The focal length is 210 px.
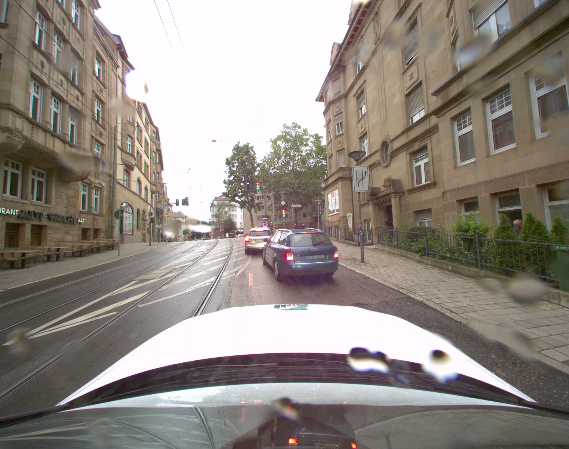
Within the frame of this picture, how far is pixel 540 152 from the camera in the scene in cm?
567

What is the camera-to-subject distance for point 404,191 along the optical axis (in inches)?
474

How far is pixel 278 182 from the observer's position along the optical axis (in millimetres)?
48592

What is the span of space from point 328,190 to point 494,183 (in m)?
14.7

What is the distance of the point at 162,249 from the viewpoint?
1797cm

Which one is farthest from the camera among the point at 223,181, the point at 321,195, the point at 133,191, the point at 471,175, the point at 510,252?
the point at 223,181

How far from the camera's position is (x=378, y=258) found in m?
8.82

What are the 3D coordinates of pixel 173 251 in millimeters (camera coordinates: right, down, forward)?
(-8627, 2065, 15934)

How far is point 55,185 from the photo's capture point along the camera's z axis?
1232cm

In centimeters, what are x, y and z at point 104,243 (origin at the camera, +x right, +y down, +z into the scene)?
(-1361, 151, 1577)

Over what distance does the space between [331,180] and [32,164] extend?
1956 cm

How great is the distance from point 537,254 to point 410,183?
772 centimetres

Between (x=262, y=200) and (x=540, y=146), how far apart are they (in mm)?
60439

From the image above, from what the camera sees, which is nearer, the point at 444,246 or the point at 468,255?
the point at 468,255

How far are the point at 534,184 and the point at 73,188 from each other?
22134mm

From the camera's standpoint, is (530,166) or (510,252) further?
(530,166)

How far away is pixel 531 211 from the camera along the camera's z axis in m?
5.87

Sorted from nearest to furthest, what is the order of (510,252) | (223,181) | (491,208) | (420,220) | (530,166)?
(510,252), (530,166), (491,208), (420,220), (223,181)

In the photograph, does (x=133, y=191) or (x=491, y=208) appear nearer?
(x=491, y=208)

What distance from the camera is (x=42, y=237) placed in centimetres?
1167

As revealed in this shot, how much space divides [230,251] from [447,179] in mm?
11564

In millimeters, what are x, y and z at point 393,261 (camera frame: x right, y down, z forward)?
(3977, 1422, 8100)

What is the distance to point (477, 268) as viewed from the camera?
18.4 feet
